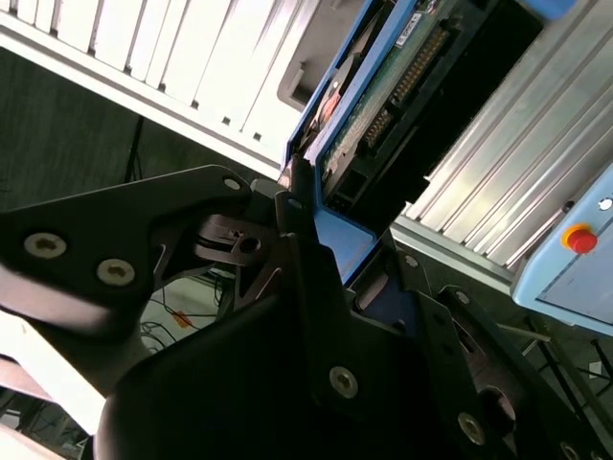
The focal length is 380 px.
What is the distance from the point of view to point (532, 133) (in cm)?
44.6

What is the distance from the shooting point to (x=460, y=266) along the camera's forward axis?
548 millimetres

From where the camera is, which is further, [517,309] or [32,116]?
[517,309]

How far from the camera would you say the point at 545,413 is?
0.290 feet

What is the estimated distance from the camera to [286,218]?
106mm

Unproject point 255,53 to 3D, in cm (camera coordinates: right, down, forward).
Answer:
(-5.4, -18.8, 40.7)

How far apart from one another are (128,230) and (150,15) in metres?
0.399

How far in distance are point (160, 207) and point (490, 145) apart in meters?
0.457

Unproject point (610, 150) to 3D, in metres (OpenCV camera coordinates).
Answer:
(0.371, -0.093, 0.456)

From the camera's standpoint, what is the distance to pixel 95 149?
4.323ft

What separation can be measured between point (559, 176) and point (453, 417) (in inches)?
20.08

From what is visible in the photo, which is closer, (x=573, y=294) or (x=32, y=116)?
(x=573, y=294)

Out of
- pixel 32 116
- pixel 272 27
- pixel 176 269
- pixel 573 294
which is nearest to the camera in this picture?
pixel 176 269

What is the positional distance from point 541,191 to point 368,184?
18.03 inches

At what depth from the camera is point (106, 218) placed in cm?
7.9

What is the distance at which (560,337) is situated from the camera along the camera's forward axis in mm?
1708

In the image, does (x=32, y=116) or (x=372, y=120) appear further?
(x=32, y=116)

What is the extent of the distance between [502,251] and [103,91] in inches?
21.73

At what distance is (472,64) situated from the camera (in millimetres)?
104

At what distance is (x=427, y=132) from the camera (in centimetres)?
11.5

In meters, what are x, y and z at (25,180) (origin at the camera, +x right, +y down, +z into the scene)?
(-1.036, -0.175, 1.388)

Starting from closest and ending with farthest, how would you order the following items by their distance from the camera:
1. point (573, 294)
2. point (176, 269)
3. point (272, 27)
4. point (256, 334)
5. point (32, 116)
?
point (256, 334) → point (176, 269) → point (272, 27) → point (573, 294) → point (32, 116)

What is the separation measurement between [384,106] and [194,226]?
0.218ft
